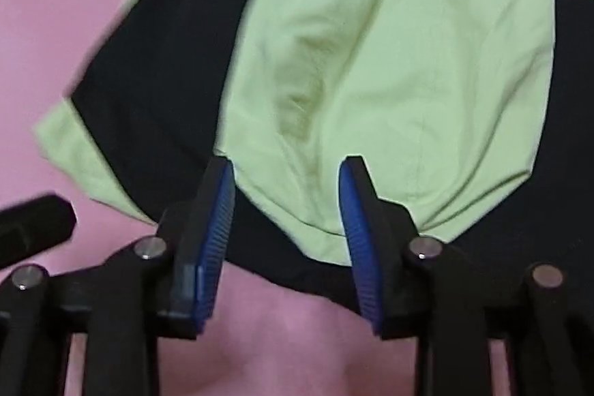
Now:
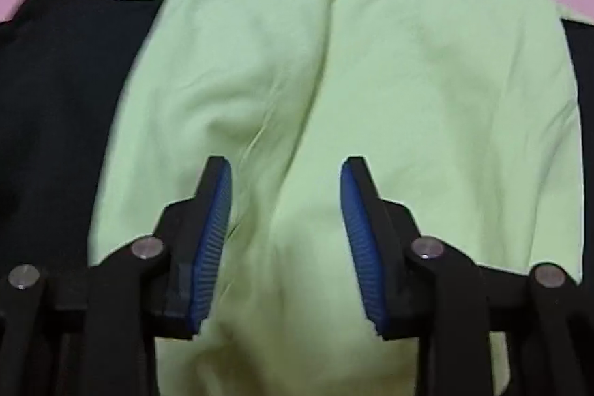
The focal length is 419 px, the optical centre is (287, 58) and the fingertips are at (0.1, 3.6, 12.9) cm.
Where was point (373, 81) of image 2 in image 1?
[409, 15]
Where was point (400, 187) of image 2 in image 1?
[416, 86]
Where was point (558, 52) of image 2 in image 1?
[544, 11]
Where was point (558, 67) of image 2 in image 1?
[540, 21]
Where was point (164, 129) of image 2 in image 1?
[268, 45]
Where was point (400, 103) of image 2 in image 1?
[425, 32]
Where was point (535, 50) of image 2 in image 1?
[525, 6]
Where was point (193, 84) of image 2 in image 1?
[289, 13]
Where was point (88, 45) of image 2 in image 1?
out of view
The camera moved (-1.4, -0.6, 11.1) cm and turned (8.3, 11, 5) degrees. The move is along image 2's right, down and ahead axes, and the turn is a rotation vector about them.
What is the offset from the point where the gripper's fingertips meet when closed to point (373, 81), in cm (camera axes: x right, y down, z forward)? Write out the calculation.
In image 1: (409, 15)
Lens distortion: too large to triangulate
Estimated depth: about 22.7 cm
Right of the camera = (x - centre x) * depth / focal length = (373 - 287) * 22.7 / 419 = 4.7 cm
Down from the camera = (y - centre y) * depth / focal length = (81 - 58) * 22.7 / 419 = 1.2 cm
From the fingertips = (right, down, depth) - fingertips = (4.7, 1.2, 22.7) - (0.1, 3.6, 12.9) = (4.6, -2.4, 9.8) cm
Between the fingers? no
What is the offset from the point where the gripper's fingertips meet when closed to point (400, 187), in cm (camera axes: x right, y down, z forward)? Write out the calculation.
In image 1: (416, 86)
Lens distortion: small
Without the rotation = (416, 86) rotated by (-8.3, -11, -5) degrees = (338, 138)
Disparity in x = 338 - 400 = -62 px
Pixels from centre = 338 - 287 = 51 px
Depth = (focal length * move right - pixels from centre * move ahead) / disparity = (419 * (-1.4) - 51 * 11.1) / (-62) = (-586.6 - 566.1) / (-62) = -1152.7 / (-62) = 18.6 cm
Right of the camera: about 5.3 cm
Down from the camera: about 6.1 cm
From the fingertips = (right, down, depth) - fingertips = (5.3, 6.1, 18.6) - (0.1, 3.6, 12.9) = (5.2, 2.5, 5.7) cm
Between the fingers? no
